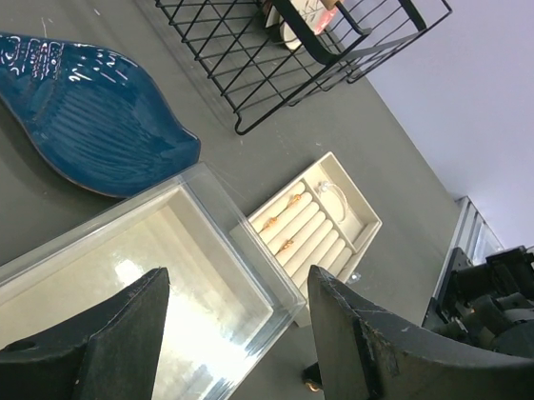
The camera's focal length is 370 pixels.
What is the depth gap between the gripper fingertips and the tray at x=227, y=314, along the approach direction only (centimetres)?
The gripper's remaining advance to be level with the tray at x=227, y=314 is 6.3 cm.
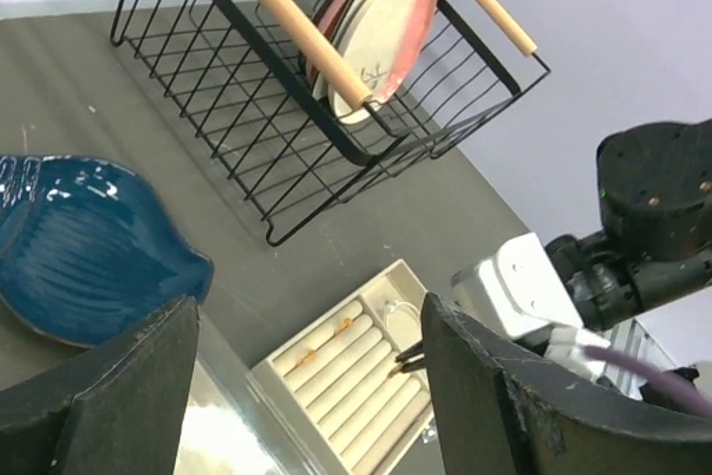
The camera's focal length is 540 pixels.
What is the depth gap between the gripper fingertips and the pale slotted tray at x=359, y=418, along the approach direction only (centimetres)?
The gripper's remaining advance to be level with the pale slotted tray at x=359, y=418 is 10.1 cm.
